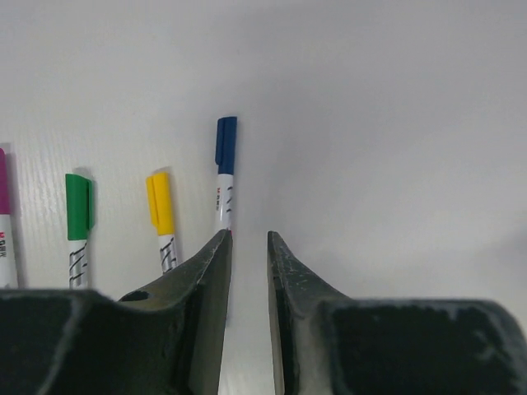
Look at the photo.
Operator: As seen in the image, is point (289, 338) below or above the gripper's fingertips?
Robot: Below.
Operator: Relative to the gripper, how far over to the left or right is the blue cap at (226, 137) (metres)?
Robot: Left by 0.027 metres.
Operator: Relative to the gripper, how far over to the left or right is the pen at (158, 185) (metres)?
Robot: Left by 0.069 metres.
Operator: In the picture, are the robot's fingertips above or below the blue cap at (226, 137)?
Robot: Below.
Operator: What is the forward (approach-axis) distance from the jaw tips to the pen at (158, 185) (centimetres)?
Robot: 5.7 centimetres.
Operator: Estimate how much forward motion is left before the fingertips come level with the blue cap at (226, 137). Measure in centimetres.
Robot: 8.9 centimetres.
